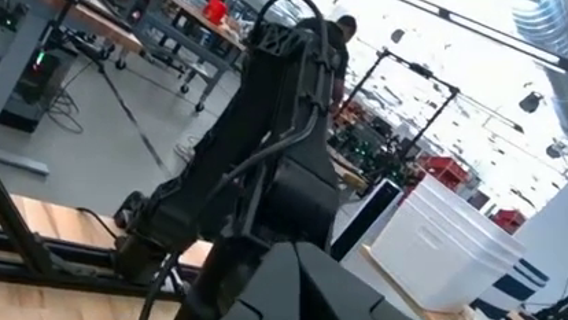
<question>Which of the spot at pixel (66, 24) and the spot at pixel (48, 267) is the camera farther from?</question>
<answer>The spot at pixel (66, 24)</answer>
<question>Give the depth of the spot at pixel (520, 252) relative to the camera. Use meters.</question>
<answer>Approximately 1.42 meters</answer>
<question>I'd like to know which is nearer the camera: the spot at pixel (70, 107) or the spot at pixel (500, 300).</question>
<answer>The spot at pixel (500, 300)</answer>
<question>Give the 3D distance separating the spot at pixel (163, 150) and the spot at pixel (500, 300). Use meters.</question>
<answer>Approximately 2.47 meters</answer>
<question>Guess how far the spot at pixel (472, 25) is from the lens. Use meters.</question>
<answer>Approximately 4.12 meters</answer>
